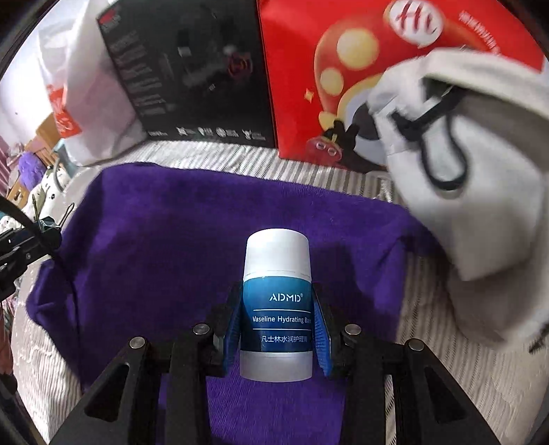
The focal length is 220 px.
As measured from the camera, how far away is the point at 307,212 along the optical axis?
146mm

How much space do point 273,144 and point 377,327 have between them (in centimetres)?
19.8

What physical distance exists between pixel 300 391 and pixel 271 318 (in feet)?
0.23

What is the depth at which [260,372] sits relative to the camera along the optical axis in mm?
74

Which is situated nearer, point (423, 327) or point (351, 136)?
point (423, 327)

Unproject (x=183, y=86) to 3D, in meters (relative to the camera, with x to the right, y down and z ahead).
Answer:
(-0.098, -0.148, 0.182)

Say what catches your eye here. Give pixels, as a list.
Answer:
- grey drawstring pouch [482, 206]

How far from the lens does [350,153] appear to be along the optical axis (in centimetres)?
16.9

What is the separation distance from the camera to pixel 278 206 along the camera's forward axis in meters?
0.15

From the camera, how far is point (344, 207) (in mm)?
135

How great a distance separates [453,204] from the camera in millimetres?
69

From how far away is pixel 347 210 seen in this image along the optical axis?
0.442 ft

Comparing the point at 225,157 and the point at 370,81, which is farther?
the point at 225,157

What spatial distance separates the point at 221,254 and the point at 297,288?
86mm

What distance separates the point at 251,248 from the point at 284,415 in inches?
4.36

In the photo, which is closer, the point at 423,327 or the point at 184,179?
the point at 423,327

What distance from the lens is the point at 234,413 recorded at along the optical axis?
97 millimetres

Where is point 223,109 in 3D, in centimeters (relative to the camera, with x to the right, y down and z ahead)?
(-5.4, -12.0, 20.0)
